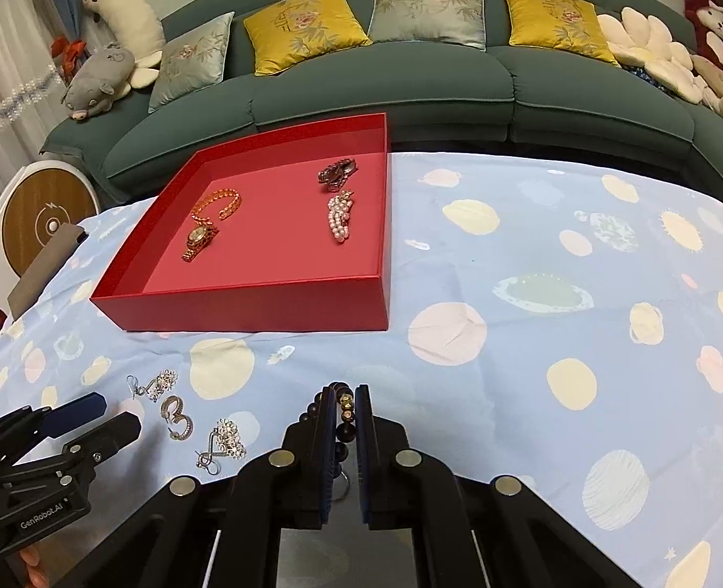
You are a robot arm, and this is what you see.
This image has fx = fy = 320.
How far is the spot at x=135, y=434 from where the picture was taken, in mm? 142 millimeters.
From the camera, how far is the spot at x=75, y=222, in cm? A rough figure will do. About 85 centimeters.
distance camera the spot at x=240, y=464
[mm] Approximately 157 millimeters.
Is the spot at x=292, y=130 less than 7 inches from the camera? No
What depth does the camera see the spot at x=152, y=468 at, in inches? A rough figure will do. I'd say 6 inches.
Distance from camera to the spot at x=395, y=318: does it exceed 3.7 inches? Yes
